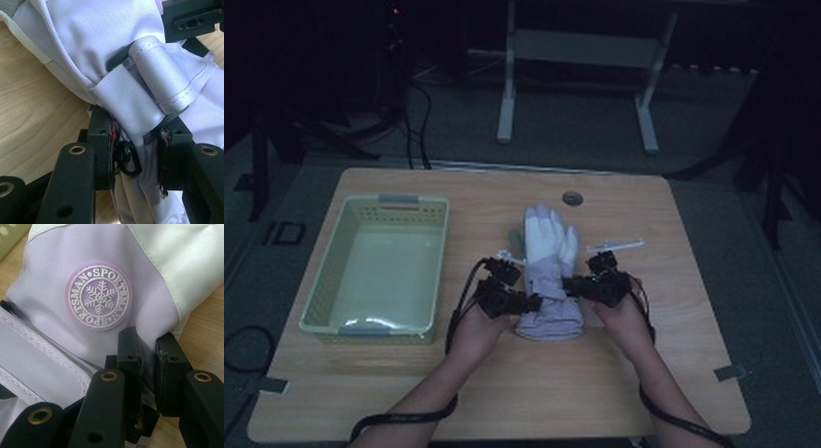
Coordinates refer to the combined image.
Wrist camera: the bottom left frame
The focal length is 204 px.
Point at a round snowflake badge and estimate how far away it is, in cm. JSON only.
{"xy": [98, 295], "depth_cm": 8.2}
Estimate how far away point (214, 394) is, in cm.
6.2
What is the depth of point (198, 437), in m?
0.07
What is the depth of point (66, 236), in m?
0.08
